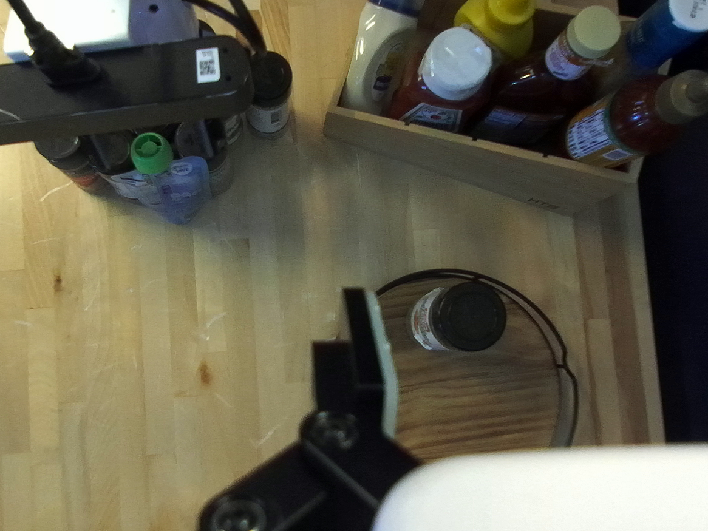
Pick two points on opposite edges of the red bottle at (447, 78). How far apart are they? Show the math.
Real span ≈ 9.3 cm
Edge pixels: (428, 126), (468, 29)
Apparent span = √((468 - 428)² + (126 - 29)²) = 105 px
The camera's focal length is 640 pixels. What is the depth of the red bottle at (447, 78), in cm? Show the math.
Distance = focal length · real span / apparent span = 640 · 9.3 / 105 = 56.7 cm
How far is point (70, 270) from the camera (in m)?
0.64
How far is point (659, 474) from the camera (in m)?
0.08
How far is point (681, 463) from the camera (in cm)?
7.9
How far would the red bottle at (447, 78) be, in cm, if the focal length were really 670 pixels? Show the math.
Distance = focal length · real span / apparent span = 670 · 9.3 / 105 = 59.3 cm
